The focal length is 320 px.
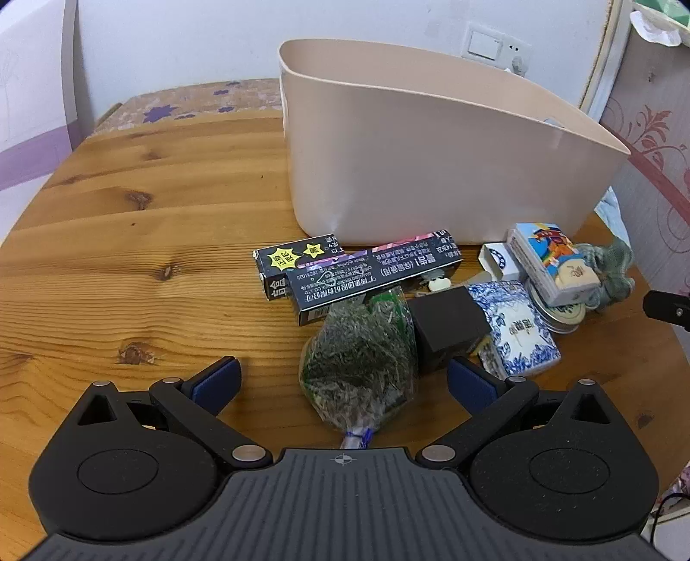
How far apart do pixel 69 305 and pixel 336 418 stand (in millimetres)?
203

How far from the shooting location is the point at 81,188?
10.23 inches

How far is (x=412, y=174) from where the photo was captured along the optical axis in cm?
17.0

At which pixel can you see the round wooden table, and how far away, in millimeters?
(128,241), 214 millimeters

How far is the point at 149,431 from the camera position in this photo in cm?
6.1

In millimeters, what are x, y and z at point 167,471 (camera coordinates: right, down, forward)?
(-35, 38, 49)

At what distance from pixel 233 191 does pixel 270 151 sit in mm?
81

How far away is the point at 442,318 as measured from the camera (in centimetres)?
15.9

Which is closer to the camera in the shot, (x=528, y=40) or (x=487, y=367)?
(x=487, y=367)

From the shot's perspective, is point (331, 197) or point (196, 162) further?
point (196, 162)

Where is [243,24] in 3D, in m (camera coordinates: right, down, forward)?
(-0.184, -0.471, 0.424)

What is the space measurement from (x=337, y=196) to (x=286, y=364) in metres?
0.098

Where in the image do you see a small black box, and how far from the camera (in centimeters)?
[448,332], 15.3 centimeters

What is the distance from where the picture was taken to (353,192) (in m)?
0.178

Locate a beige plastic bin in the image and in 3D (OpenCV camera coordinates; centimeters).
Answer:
(431, 172), at (4.9, -6.2, 16.9)

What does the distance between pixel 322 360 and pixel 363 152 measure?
0.105 m

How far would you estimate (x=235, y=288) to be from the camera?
0.197 meters

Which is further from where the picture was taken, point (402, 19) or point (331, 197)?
point (402, 19)

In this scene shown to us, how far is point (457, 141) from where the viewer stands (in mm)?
152

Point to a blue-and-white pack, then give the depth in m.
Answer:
(517,332), 0.166 m

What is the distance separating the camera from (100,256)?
0.201 meters
